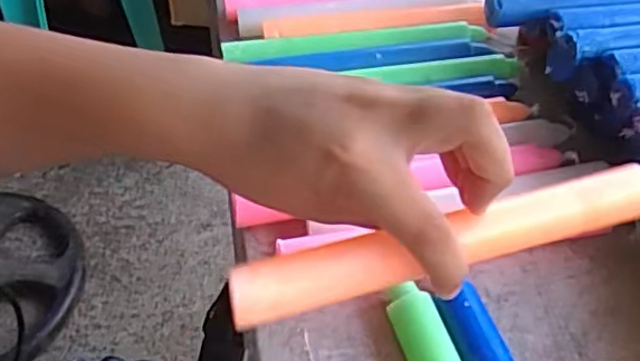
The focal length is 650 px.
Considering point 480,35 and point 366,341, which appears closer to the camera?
point 366,341

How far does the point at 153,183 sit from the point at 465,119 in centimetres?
117.9

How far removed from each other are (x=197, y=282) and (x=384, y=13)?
0.819 metres

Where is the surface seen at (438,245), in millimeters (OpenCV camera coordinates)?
(45, 24, 245)

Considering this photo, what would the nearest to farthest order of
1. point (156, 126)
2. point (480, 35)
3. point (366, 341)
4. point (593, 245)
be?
point (156, 126), point (366, 341), point (593, 245), point (480, 35)

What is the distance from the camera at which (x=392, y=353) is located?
326 mm

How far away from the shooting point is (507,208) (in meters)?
0.279

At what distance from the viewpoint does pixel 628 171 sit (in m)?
0.294

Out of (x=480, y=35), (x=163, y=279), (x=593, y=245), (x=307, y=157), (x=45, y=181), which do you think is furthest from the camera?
(x=45, y=181)

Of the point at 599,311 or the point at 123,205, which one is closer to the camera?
the point at 599,311

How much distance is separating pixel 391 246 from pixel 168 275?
1.010m

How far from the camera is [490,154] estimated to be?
24.5cm

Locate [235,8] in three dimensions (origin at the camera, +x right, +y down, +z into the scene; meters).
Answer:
(-0.065, -0.133, 0.497)

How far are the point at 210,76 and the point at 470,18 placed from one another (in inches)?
11.04

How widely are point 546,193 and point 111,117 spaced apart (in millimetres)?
195

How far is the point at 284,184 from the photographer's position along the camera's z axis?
265mm

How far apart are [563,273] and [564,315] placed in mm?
28

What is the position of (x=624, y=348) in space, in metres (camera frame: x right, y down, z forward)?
(0.155, 0.084, 0.329)

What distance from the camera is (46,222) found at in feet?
4.161

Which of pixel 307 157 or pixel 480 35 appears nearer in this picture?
pixel 307 157

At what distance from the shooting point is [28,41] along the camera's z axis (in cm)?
31.5

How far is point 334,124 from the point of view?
0.250 metres

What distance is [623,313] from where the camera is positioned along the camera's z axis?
34.3 cm
